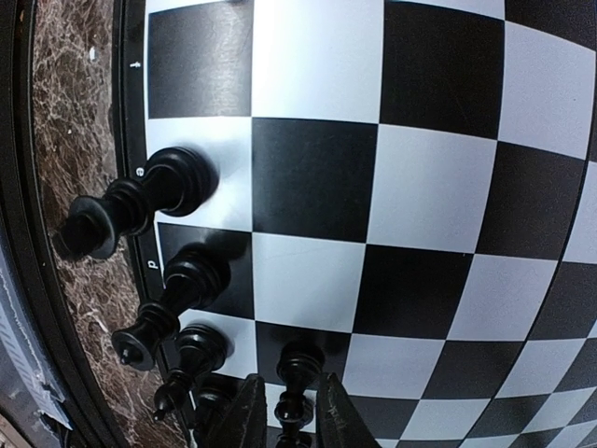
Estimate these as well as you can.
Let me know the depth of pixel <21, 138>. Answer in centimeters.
11.4 cm
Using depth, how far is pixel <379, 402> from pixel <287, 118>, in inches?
4.1 in
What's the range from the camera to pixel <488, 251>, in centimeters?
7.8 cm
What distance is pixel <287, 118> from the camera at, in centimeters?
7.6 cm
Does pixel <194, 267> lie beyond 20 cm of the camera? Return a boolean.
false
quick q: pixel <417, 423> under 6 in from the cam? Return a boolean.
true
